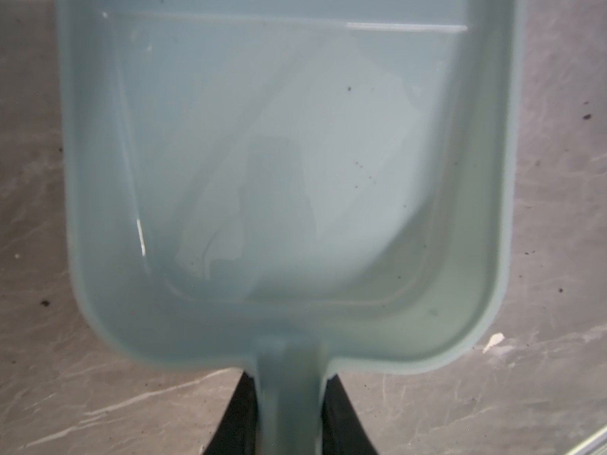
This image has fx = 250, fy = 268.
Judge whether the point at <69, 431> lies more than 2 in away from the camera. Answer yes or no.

Yes.

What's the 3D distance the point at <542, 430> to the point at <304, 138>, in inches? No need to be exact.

9 in.

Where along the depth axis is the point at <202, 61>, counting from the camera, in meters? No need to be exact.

0.08 m.

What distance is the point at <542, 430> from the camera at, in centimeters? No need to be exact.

18 cm.

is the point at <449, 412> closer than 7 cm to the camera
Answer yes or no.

No.

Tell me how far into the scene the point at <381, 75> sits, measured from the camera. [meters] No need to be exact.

0.09 m.

